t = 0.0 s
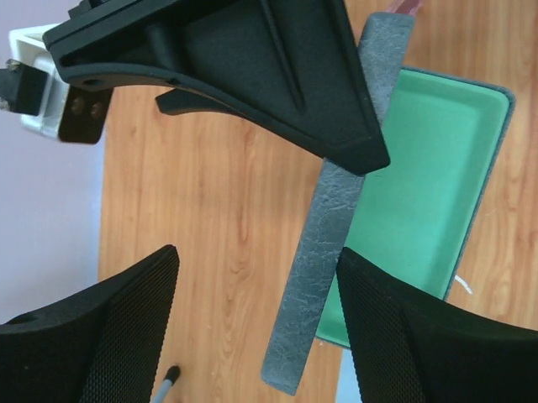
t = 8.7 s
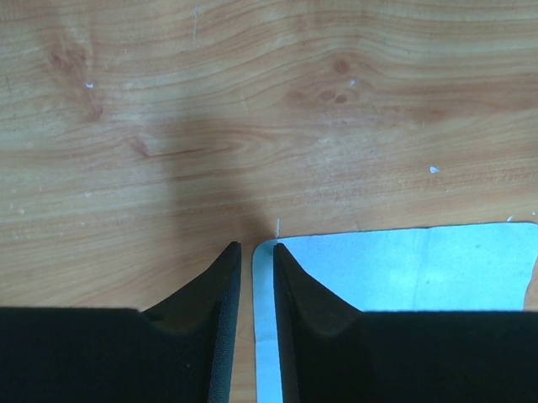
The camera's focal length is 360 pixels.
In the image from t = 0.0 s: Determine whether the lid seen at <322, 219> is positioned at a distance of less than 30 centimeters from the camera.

Yes

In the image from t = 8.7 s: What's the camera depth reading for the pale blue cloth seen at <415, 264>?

The distance from the camera to the pale blue cloth seen at <415, 264> is 16.7 centimeters.

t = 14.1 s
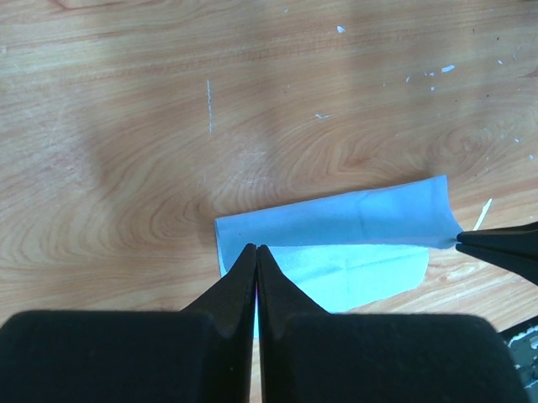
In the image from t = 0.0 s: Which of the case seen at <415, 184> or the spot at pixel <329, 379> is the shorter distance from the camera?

In the comparison between the case seen at <415, 184> and the spot at pixel <329, 379>, the closer to the camera is the case seen at <415, 184>.

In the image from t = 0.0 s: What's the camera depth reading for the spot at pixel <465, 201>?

From the lens, the spot at pixel <465, 201> is about 20.3 centimeters away.

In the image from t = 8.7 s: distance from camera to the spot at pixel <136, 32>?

The range from the camera to the spot at pixel <136, 32> is 11.7 centimeters.

